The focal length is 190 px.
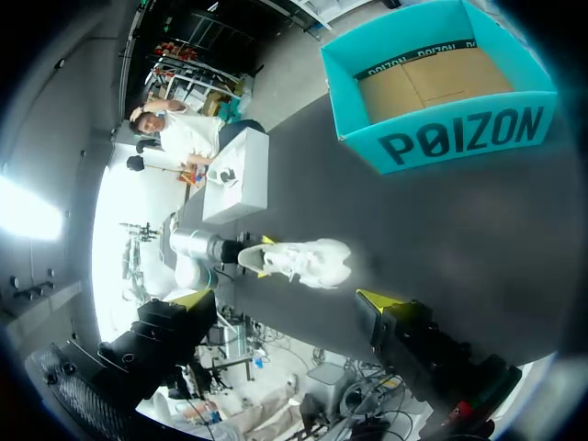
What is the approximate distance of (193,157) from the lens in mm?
1399

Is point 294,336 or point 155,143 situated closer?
point 294,336

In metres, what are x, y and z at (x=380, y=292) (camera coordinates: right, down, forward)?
(0.181, 0.136, 0.329)

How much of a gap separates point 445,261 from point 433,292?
0.191ft

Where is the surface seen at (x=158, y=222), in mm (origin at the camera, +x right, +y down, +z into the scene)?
(-3269, 4, 4140)

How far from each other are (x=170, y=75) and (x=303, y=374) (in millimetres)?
4316

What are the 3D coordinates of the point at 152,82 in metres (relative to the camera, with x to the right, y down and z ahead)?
(-2.440, -2.542, 2.160)

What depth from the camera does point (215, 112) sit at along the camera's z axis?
2754 mm

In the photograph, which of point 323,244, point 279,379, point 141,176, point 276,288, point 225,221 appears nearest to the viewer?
point 323,244

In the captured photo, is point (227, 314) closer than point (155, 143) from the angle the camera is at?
Yes

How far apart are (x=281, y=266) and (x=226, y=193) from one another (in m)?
0.596

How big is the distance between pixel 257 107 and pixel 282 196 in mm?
2556

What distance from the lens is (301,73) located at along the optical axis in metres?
1.852

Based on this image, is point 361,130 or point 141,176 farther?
point 141,176

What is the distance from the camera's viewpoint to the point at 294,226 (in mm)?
531

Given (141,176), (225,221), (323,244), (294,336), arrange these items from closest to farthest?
1. (323,244)
2. (294,336)
3. (225,221)
4. (141,176)

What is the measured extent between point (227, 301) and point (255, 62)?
14.066 ft

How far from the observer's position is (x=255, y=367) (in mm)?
1817

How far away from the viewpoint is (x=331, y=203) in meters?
0.446

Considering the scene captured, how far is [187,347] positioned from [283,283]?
0.480 m

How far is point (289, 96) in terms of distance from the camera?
196.3 centimetres

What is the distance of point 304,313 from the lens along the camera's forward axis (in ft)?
1.529

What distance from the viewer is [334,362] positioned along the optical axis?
103.9cm
